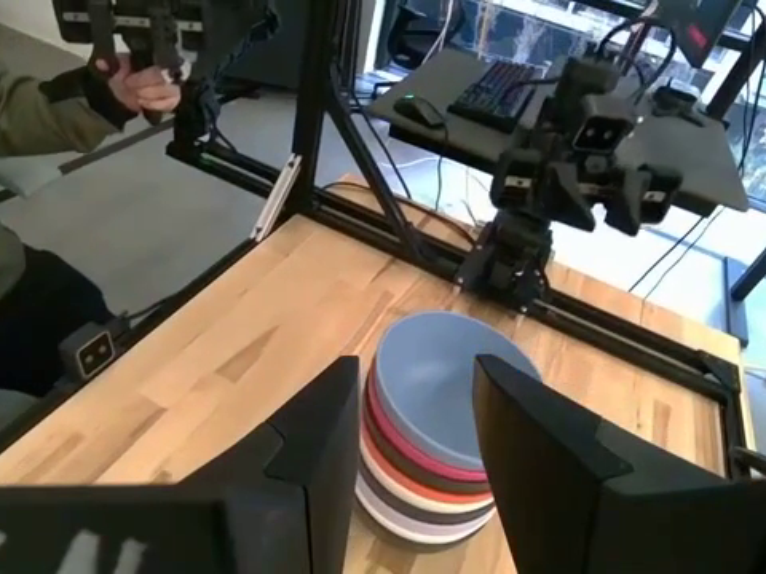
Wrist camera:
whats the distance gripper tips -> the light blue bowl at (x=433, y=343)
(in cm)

Close to 35.5 cm.

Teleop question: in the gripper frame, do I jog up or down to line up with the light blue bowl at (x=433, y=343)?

The gripper should go down.

